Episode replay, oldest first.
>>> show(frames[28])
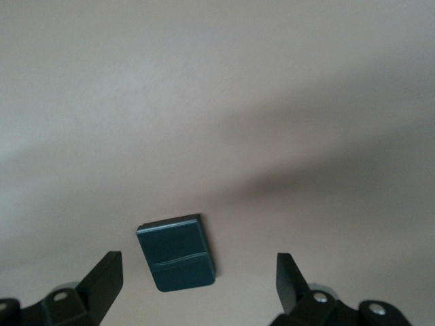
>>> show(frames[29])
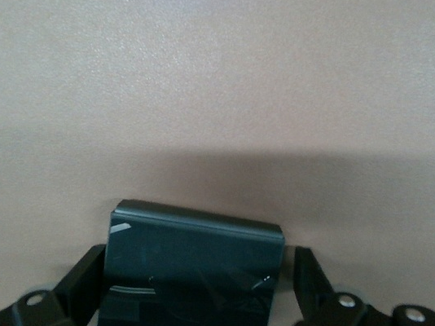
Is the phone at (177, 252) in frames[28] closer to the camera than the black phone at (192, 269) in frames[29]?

no

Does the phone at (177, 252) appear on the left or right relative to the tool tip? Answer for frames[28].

left

